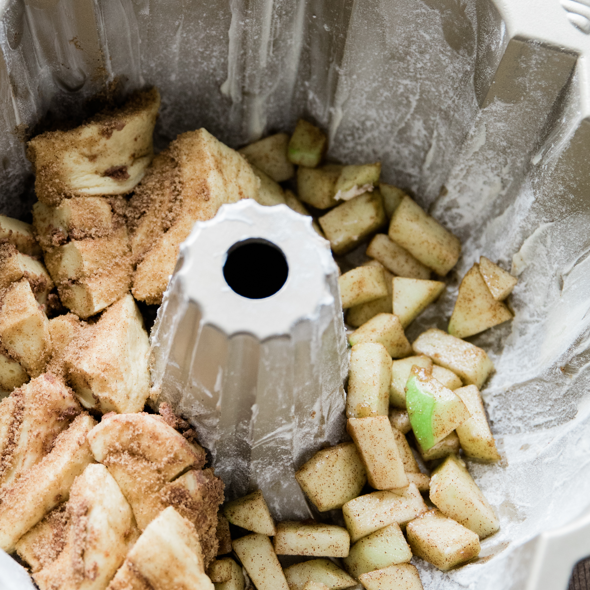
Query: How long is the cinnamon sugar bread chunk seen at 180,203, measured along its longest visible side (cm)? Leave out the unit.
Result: 5.9
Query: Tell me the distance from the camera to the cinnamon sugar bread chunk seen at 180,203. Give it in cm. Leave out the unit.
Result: 46.3
